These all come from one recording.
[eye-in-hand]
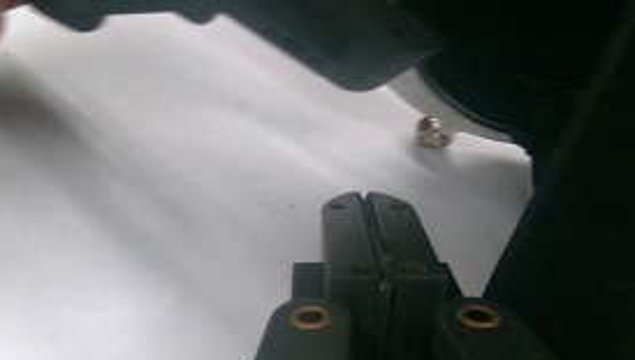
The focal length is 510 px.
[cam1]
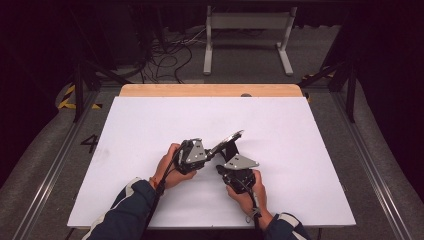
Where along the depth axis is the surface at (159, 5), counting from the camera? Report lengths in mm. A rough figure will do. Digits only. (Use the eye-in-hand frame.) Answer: 98
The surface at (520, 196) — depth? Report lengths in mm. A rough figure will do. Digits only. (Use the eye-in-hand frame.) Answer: 154
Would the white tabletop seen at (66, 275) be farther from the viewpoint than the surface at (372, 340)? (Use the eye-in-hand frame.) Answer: yes
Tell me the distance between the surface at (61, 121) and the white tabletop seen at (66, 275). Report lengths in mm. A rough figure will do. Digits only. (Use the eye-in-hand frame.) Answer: 61
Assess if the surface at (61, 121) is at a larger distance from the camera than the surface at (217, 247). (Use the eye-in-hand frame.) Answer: yes
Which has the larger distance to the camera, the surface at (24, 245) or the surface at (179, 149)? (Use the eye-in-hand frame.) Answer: surface at (179, 149)
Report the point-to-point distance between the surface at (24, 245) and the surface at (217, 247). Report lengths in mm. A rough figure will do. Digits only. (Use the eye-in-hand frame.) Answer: 54
